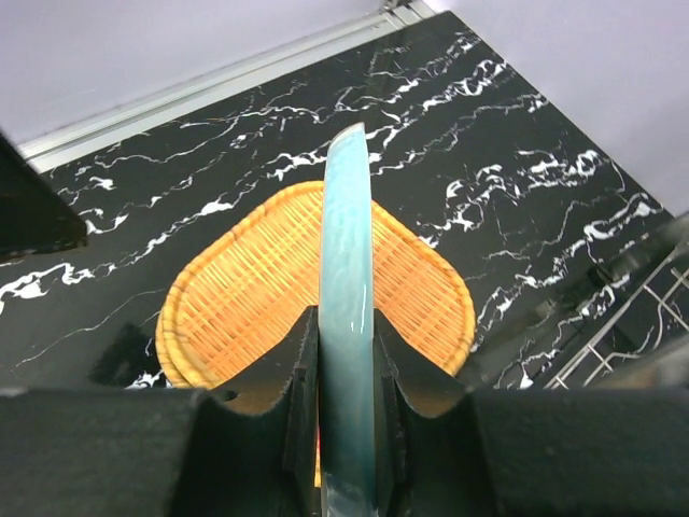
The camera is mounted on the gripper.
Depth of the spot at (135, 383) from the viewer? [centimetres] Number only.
31.0
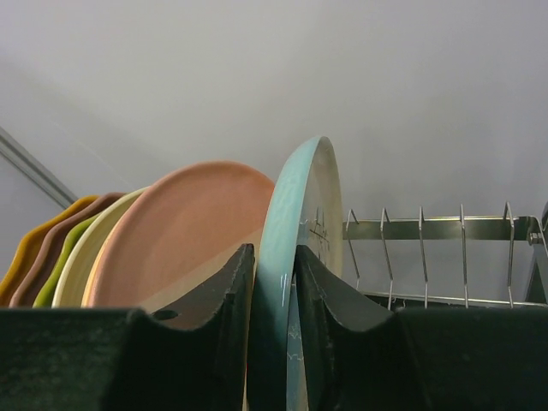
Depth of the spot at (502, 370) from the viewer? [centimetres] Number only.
3.0
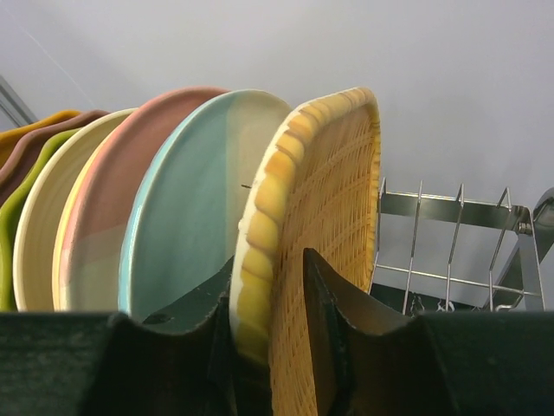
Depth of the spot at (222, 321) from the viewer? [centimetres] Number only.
7.7
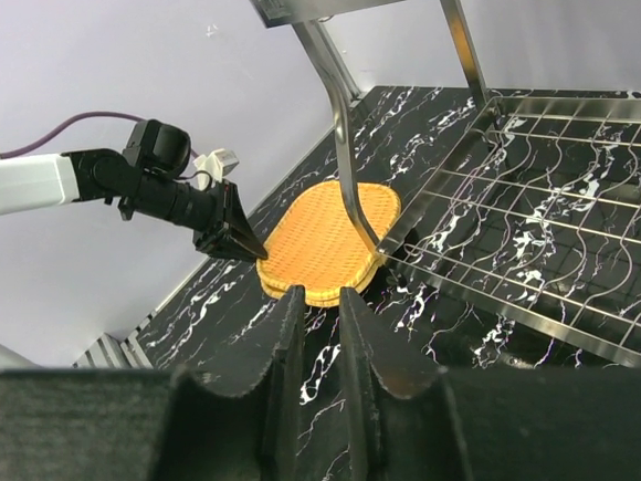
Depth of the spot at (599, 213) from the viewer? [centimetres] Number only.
47.4
